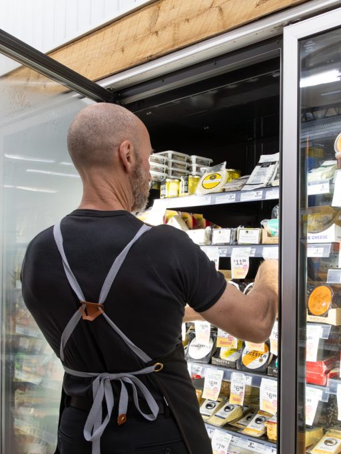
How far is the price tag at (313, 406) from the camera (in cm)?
181.2
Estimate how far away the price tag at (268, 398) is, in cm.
209.8
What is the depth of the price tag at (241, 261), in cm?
227.0
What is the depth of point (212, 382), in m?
2.31
